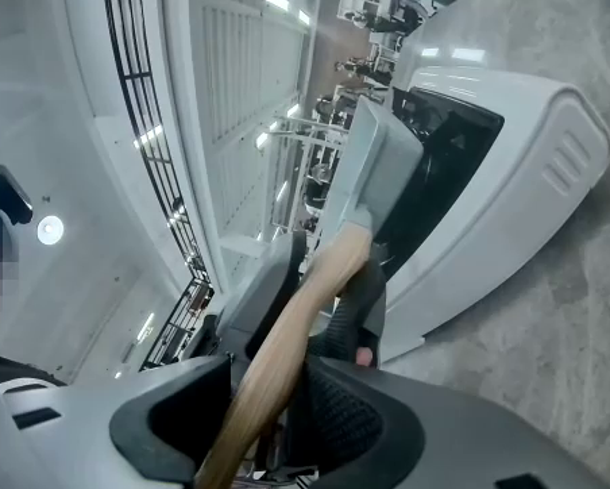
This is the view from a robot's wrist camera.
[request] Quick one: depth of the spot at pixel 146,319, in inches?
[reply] The spot at pixel 146,319 sits about 191.2 inches away.
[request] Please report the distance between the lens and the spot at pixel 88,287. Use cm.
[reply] Roughly 279.5 centimetres from the viewpoint.
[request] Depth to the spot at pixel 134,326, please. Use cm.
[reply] 439.4 centimetres, roughly.
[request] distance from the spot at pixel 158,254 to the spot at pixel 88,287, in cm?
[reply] Roughly 197.3 centimetres.
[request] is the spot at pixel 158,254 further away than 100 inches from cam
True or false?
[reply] true
